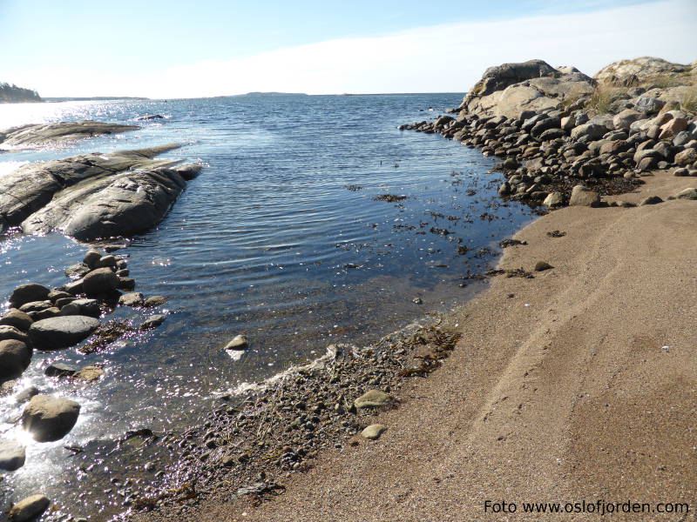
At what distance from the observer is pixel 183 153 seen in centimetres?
3050

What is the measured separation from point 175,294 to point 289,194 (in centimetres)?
987

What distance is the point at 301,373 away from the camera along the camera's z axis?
6605 mm

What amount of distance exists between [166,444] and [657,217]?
12.5 m

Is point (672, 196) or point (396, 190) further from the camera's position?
point (396, 190)

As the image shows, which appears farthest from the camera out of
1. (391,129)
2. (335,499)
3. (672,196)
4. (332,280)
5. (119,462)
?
(391,129)

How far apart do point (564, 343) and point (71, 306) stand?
30.8 ft

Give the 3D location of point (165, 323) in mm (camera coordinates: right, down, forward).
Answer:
(-3693, 1260, 8227)

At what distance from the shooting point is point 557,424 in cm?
470

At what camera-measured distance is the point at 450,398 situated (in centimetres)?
579

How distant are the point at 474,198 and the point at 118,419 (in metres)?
14.1

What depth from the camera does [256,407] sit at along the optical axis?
5938 millimetres

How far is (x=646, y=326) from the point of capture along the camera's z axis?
625cm

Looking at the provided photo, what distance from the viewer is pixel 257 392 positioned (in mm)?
6262

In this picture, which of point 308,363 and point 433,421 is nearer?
point 433,421

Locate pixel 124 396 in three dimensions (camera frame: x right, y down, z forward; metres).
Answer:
(-3.48, 2.10, 6.31)

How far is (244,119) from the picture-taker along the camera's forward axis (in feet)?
220

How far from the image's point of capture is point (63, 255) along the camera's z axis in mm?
12109

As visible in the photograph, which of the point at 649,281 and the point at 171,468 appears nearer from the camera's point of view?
the point at 171,468

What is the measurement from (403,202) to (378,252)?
5531 mm

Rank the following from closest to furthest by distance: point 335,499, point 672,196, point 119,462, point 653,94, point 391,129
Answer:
point 335,499
point 119,462
point 672,196
point 653,94
point 391,129

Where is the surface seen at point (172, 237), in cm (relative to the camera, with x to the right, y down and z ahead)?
(-581, -76, 1340)

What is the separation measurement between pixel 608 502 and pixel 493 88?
1880 inches
